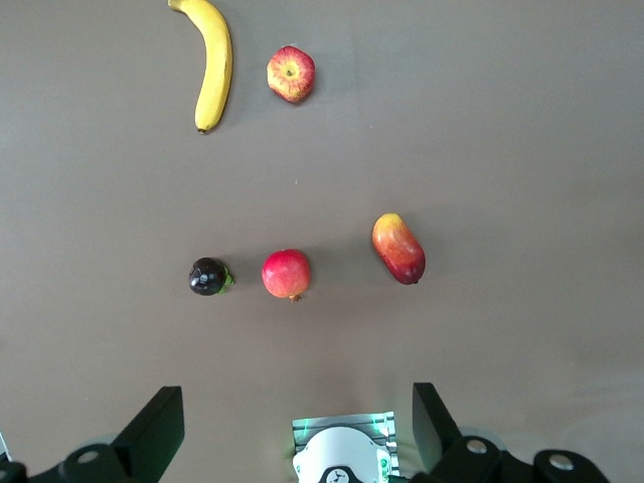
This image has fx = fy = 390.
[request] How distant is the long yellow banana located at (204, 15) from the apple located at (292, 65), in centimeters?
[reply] 14.9 cm
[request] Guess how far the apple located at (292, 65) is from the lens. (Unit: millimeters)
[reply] 546 mm
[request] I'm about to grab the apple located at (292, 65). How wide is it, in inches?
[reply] 2.7 in
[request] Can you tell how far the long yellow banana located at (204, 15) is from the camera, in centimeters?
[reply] 55.6 cm
